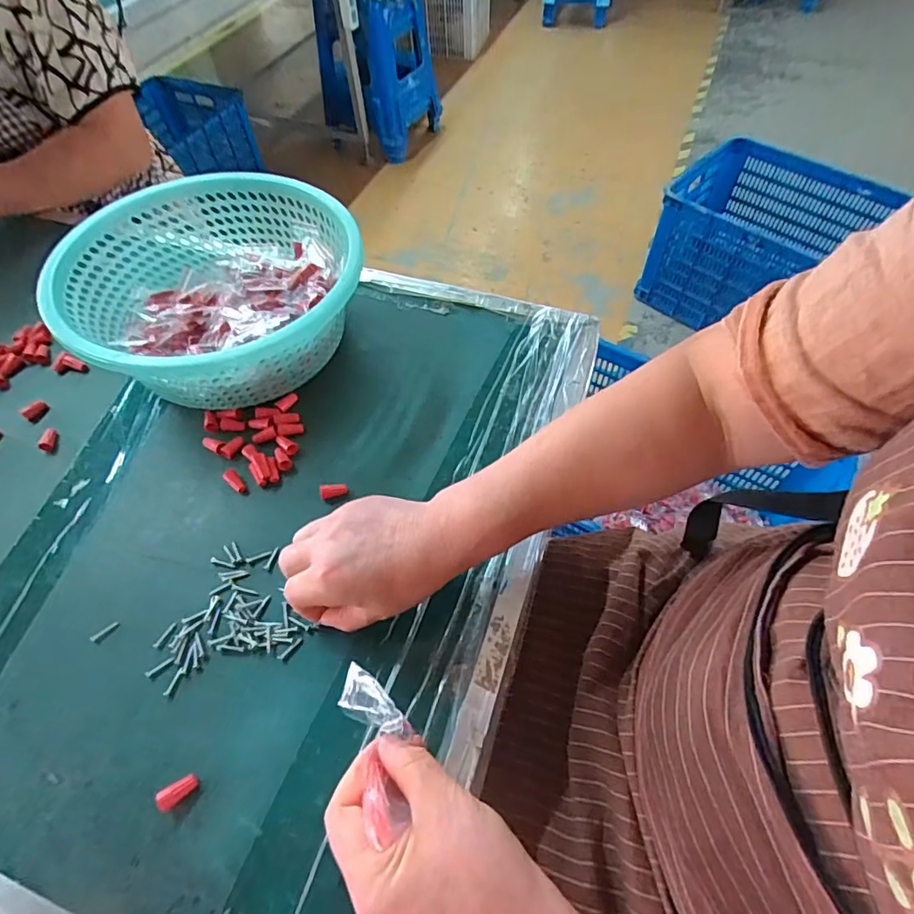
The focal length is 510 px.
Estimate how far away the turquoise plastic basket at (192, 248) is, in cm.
50.4
